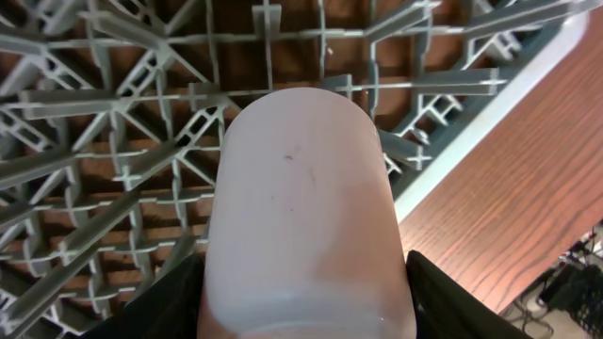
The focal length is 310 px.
Which is the closer of the two, the point at 70,88 or the point at 15,283? Tell me briefly.
Answer: The point at 70,88 is the nearer one.
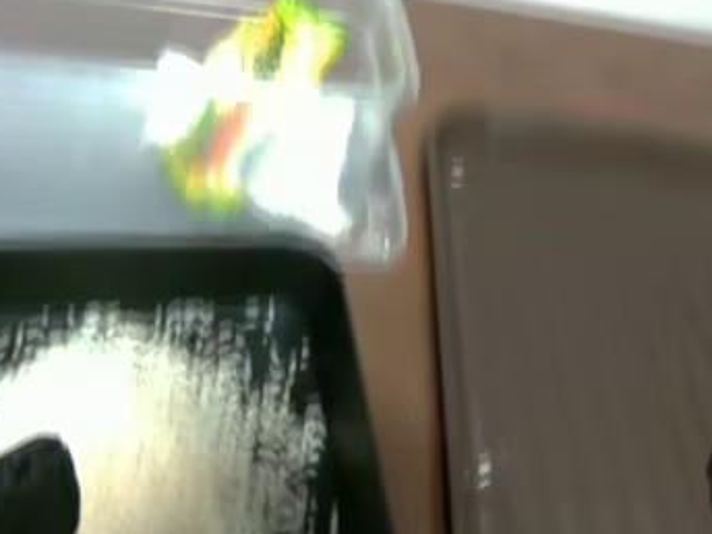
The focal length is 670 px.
Which is the closer of the two, the point at 305,205 or the point at 582,501? Tell me briefly.
Answer: The point at 582,501 is the nearer one.
